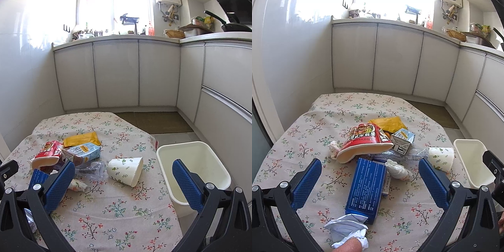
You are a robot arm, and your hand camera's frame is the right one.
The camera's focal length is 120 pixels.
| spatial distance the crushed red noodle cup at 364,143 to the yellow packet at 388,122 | 18.0 cm |
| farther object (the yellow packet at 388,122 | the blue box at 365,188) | The yellow packet |
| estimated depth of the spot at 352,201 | 17.8 cm |
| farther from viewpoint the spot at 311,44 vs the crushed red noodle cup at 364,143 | The spot at 311,44 |
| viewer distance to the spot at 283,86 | 42.3 cm |
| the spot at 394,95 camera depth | 117.1 cm |
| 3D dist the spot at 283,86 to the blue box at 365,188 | 58.1 cm |
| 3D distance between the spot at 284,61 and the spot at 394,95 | 100.3 cm |
